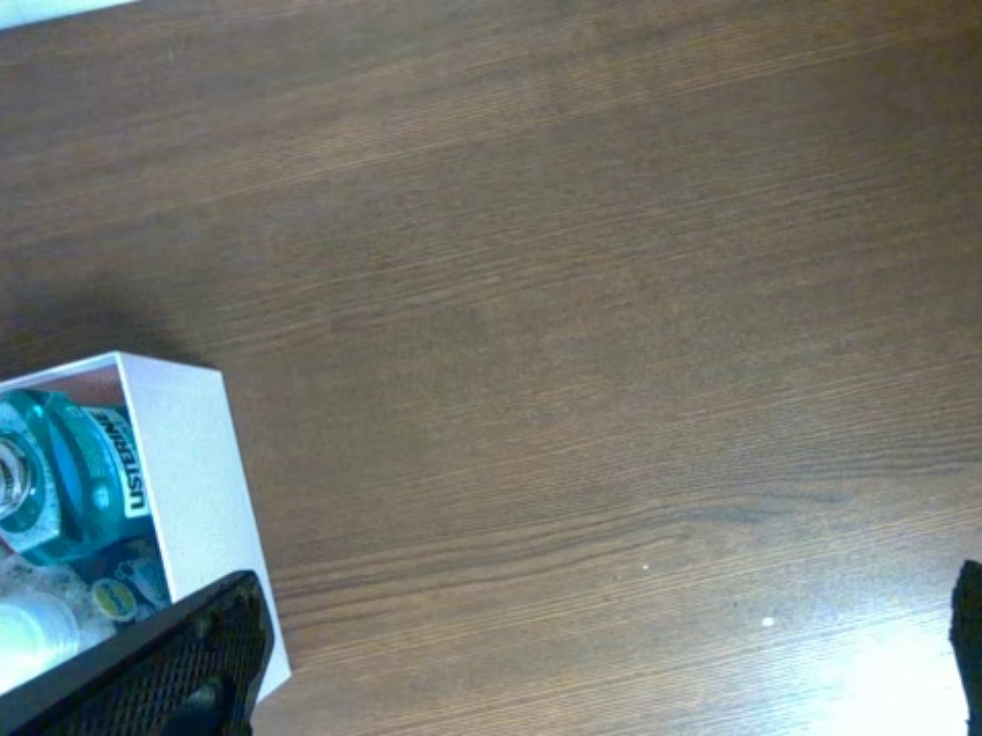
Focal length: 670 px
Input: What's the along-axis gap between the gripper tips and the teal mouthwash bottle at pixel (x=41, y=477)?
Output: roughly 0.159 metres
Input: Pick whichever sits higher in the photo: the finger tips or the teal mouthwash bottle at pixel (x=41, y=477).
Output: the teal mouthwash bottle at pixel (x=41, y=477)
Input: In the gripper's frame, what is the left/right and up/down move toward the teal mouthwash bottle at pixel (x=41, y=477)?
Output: left: 0.231 metres, down: 0.087 metres
